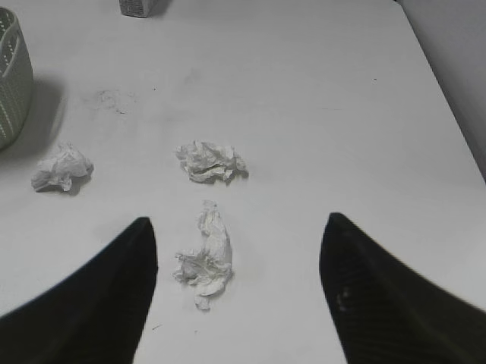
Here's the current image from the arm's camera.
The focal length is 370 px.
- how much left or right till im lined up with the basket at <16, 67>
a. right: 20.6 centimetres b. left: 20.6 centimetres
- b. left: 20.6 centimetres
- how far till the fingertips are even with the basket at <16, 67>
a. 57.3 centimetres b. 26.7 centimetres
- b. 26.7 centimetres
